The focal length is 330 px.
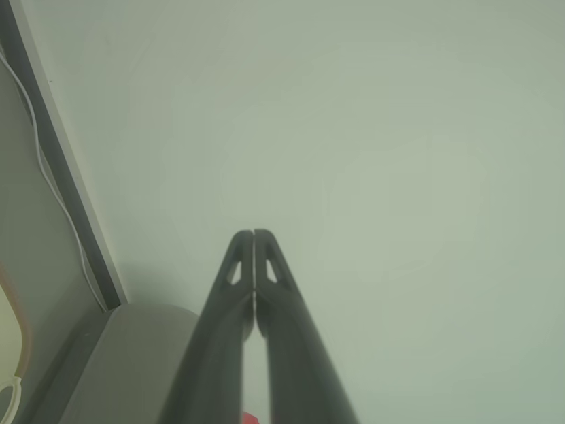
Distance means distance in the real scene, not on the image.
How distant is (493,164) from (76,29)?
856mm

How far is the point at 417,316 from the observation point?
928mm

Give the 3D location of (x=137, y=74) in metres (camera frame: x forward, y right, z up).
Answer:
(0.613, -0.283, 0.268)

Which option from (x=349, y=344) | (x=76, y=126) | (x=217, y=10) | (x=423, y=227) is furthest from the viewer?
(x=349, y=344)

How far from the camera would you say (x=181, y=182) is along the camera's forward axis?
2.429 feet

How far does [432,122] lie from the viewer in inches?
25.91

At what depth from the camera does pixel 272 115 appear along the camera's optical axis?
0.656 m

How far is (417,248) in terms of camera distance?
814 millimetres

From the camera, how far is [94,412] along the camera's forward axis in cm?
55.6

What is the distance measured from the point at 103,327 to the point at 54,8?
2.125ft

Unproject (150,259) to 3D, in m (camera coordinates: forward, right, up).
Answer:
(0.869, -0.349, -0.127)

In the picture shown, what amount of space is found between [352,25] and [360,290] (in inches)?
24.74

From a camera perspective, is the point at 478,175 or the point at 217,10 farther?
the point at 478,175

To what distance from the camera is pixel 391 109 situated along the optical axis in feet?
2.123

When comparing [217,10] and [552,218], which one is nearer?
[217,10]

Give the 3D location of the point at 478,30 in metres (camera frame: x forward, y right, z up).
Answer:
(0.568, 0.340, 0.313)

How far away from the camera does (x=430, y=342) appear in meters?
0.975

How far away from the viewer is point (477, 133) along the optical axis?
0.662m

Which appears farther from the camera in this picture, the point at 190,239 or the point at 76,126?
the point at 190,239

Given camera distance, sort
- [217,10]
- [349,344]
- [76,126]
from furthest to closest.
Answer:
[349,344] > [76,126] > [217,10]

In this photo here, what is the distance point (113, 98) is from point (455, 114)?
0.678 metres

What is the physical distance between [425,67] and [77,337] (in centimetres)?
90.5

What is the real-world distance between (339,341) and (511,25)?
859 mm
